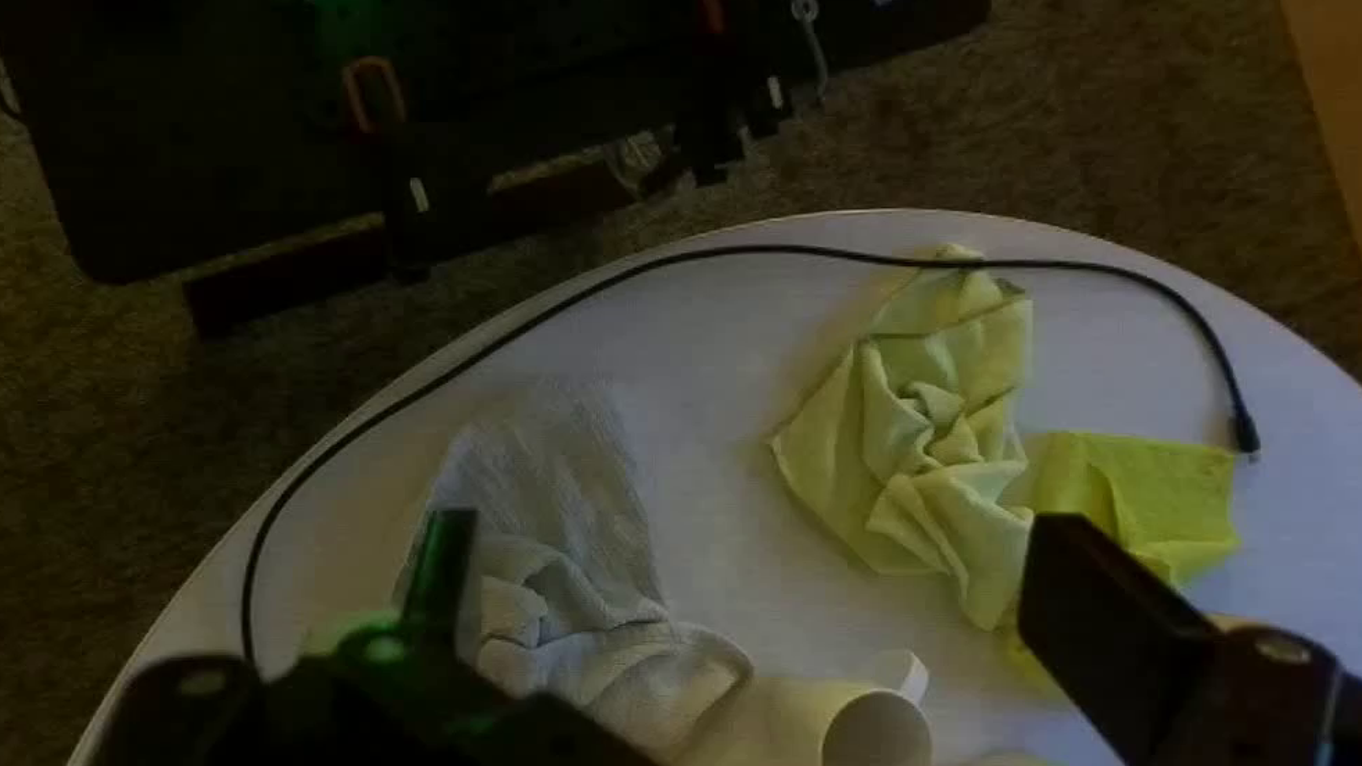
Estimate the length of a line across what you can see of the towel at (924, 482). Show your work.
Actual size ≈ 19.6 cm
Endpoints: (860, 561), (1029, 354)
Size in pixels = √((1029 − 860)² + (561 − 354)²) = 267 px
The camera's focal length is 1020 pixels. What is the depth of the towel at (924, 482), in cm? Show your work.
Depth = focal length × actual size ÷ size in pixels = 1020 × 19.6 ÷ 267 = 74.9 cm
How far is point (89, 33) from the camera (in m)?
0.56
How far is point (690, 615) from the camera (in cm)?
73.3
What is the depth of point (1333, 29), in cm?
160.3
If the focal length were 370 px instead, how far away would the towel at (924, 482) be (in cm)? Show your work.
Depth = focal length × actual size ÷ size in pixels = 370 × 19.6 ÷ 267 = 27.2 cm
